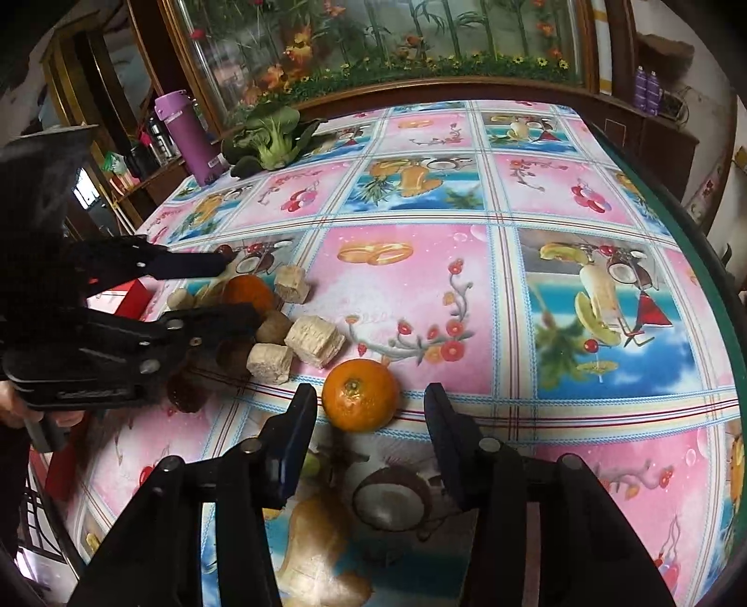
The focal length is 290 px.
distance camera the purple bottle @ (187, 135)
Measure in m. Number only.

0.361

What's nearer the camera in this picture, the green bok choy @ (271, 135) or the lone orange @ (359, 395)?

lone orange

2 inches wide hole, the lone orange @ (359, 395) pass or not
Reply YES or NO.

YES

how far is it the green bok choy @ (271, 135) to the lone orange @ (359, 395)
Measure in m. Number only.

0.370

